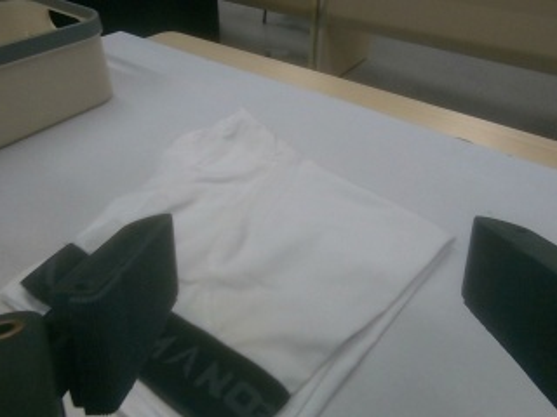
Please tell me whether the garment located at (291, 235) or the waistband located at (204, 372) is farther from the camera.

the garment

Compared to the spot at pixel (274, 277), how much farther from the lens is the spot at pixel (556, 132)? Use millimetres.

1411 mm

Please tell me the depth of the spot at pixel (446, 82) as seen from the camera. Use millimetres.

2023 mm

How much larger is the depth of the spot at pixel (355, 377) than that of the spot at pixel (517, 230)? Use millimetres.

116 mm

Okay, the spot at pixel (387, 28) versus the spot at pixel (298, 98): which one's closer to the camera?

the spot at pixel (298, 98)

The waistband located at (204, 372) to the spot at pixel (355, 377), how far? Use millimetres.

81 mm

